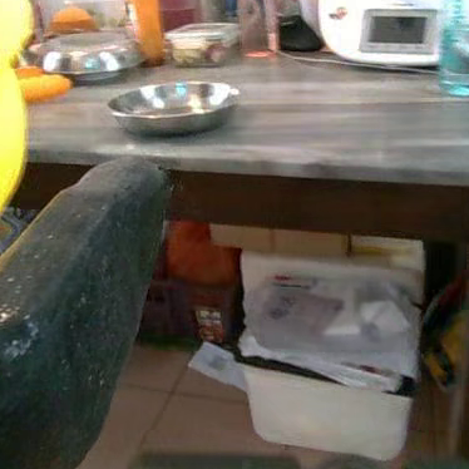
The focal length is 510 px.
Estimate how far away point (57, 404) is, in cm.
6.1
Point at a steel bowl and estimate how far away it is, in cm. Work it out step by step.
Pixel: (191, 118)
Edge pixels: (113, 114), (236, 102)
Apparent size = √((236 - 113)² + (114 - 102)²) = 124 px
Actual size ≈ 13.7 cm
Distance from the camera = focal length · actual size / apparent size = 510 · 13.7 / 124 = 56.3 cm
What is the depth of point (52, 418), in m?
0.061
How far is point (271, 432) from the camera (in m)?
1.009
